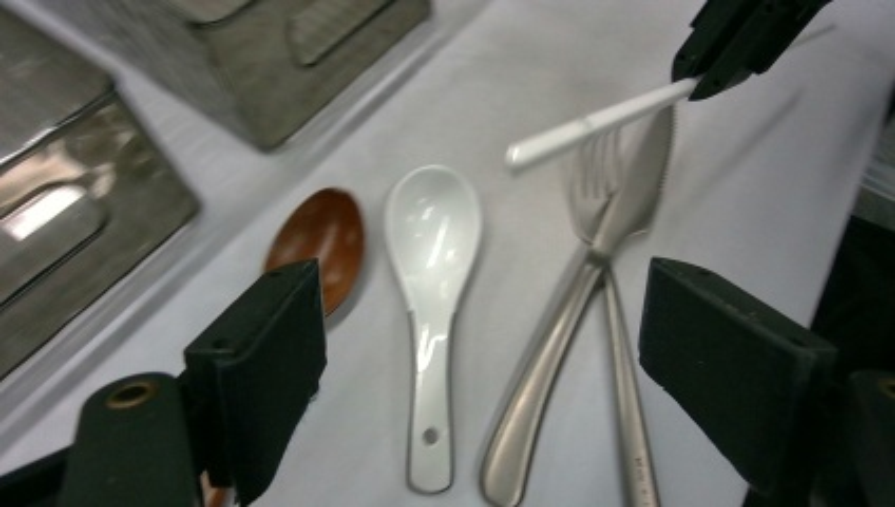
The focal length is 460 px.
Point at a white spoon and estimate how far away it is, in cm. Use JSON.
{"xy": [433, 210], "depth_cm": 20.9}
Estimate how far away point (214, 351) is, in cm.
6.4
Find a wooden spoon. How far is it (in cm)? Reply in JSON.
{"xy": [321, 233], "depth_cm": 20.0}
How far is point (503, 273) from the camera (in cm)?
21.3
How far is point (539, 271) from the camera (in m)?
0.21
